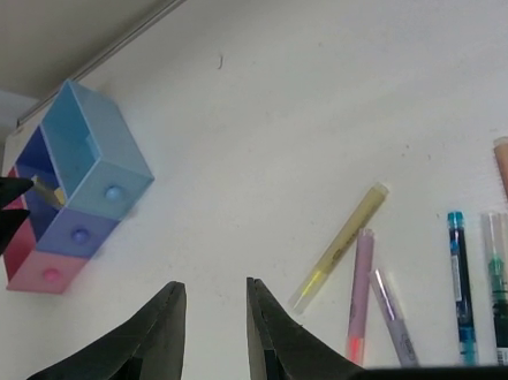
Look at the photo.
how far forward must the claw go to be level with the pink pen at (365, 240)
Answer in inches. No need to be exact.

Along the gripper's pointing direction, the pink pen at (365, 240) lies ahead of the fingertips by 5 in.

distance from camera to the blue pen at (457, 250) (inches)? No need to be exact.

The distance between the lens and the blue pen at (457, 250) is 12 in.

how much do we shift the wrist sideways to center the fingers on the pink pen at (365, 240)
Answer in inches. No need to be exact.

The sideways correction needed to align the end effector with the pink pen at (365, 240) is 4 in right.

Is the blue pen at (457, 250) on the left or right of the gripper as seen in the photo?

From the hand's current position, the blue pen at (457, 250) is to the right.

